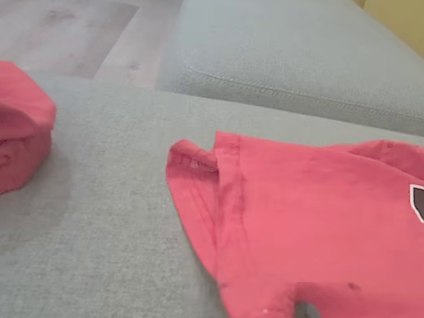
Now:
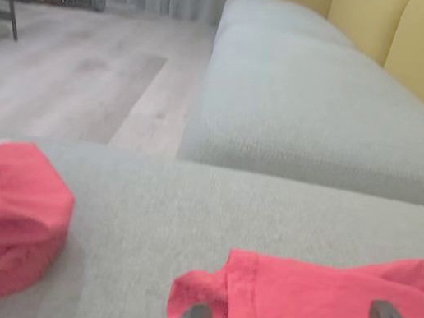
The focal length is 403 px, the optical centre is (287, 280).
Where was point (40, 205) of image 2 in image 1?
[25, 106]
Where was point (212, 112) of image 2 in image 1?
[187, 49]
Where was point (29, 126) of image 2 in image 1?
hidden
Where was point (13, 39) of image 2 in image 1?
out of view
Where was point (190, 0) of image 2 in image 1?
out of view
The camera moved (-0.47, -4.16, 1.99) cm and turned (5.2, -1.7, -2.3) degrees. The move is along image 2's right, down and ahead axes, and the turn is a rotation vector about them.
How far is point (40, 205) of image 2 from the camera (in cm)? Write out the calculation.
Match in image 1: (25, 106)
Lens distortion: too large to triangulate
Estimated depth ≈ 20.8 cm
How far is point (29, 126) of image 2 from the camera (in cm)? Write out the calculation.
Match in image 1: hidden, so can't triangulate
Estimated depth ≈ 116.0 cm
